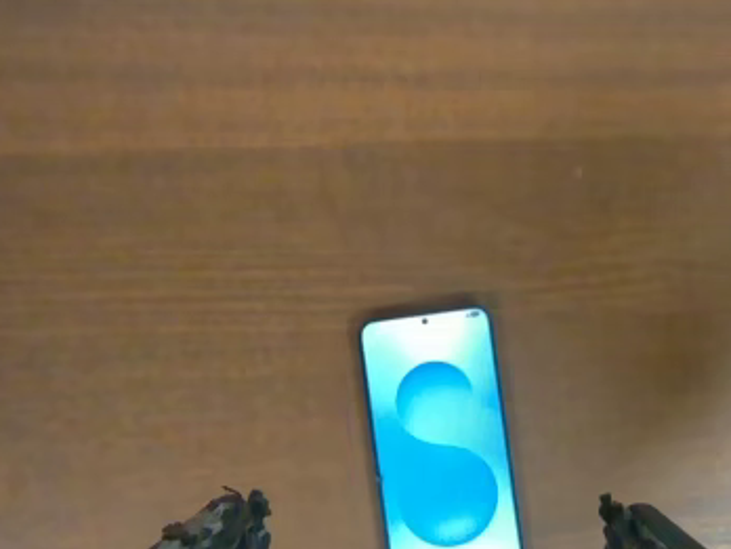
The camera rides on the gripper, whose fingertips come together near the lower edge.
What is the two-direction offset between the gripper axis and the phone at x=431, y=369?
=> You'd move 0.009 m left and 0.134 m down.
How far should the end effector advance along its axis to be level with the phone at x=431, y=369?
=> 0.254 m ahead.
